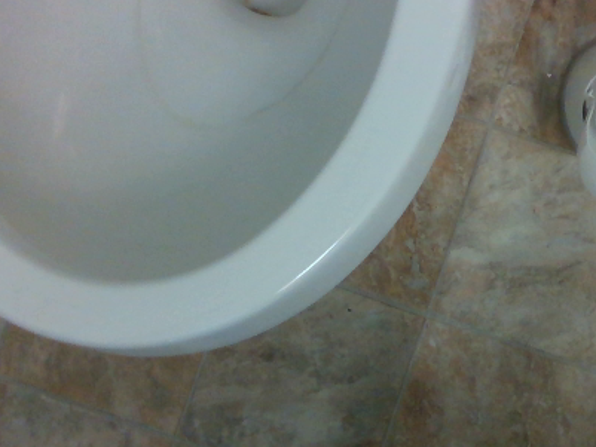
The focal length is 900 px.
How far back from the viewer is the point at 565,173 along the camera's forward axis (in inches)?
35.56

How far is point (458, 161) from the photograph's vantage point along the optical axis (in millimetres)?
917

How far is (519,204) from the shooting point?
0.909 metres

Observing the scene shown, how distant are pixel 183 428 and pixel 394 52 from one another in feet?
1.810

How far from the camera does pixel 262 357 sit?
3.086 ft

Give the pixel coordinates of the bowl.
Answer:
(382,177)

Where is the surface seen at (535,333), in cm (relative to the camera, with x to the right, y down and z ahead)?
(24.3, 11.3, 90.7)

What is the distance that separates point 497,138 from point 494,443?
31.2cm

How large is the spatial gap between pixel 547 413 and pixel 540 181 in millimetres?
237

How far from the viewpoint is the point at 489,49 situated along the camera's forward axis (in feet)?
2.997

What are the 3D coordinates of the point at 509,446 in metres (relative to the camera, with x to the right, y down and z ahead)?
(0.215, 0.228, 0.908)

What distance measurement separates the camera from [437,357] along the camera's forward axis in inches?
36.16

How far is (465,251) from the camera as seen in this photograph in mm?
915

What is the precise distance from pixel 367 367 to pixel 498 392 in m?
0.136

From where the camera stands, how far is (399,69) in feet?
1.738
